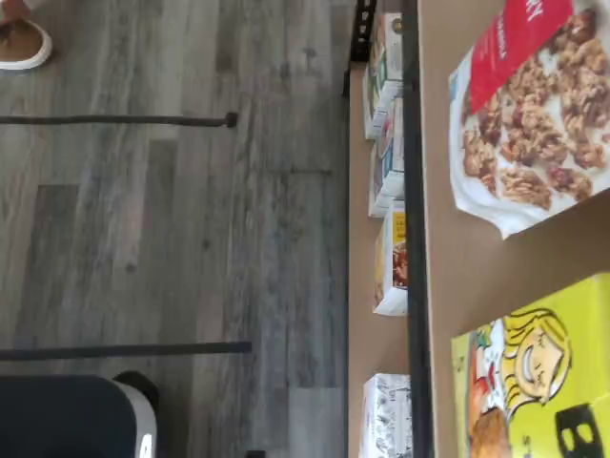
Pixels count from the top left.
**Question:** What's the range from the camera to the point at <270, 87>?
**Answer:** roughly 1222 millimetres

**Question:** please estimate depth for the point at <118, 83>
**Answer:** roughly 1222 millimetres

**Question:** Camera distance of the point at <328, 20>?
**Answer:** roughly 1282 millimetres

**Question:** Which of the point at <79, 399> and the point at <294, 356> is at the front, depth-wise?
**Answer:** the point at <79, 399>

